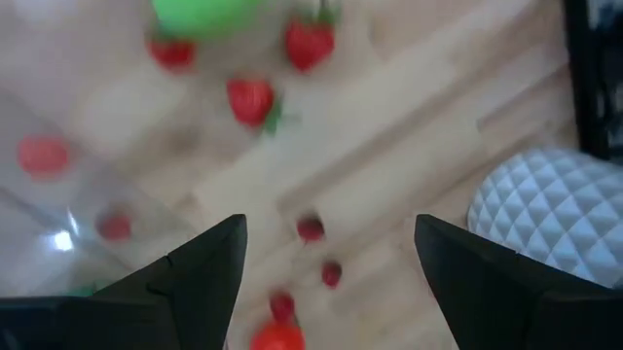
Looking at the image, how far left or right of the fingertips is the small strawberry at (249, 92) (inches)? Digits only. Positive means right.
-1.9
how far ahead of the gripper tips is the small strawberry at (249, 92) along its axis
Give it in inches. Digits only.
4.3
Along the hand's up/down axis, how far is the small red cherry at (332, 267) from the gripper's pointing line (inches)? Digits only. Positive means down.
5.1
